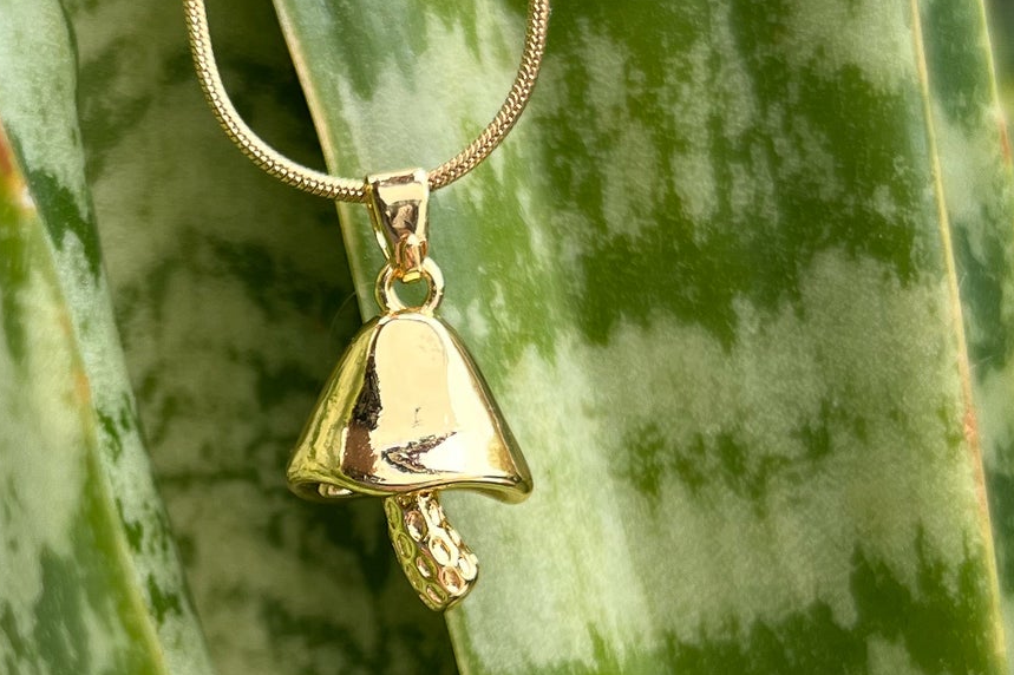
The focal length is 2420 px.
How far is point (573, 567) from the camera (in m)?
0.145
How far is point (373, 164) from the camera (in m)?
0.142
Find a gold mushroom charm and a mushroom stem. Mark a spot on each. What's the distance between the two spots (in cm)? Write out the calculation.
Gold mushroom charm: pixel (410, 412), depth ~ 13.2 cm
Mushroom stem: pixel (431, 549), depth ~ 13.6 cm
Offset in the image plane ~ 0.8 cm
Depth offset = 13.6 - 13.2 = 0.4 cm
Straight-line distance = sqrt(offset in the image plane**2 + depth offset**2) = sqrt(0.8**2 + 0.4**2) = 0.9 cm
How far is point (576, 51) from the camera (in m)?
0.150
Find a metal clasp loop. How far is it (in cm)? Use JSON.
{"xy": [399, 217], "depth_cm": 13.9}
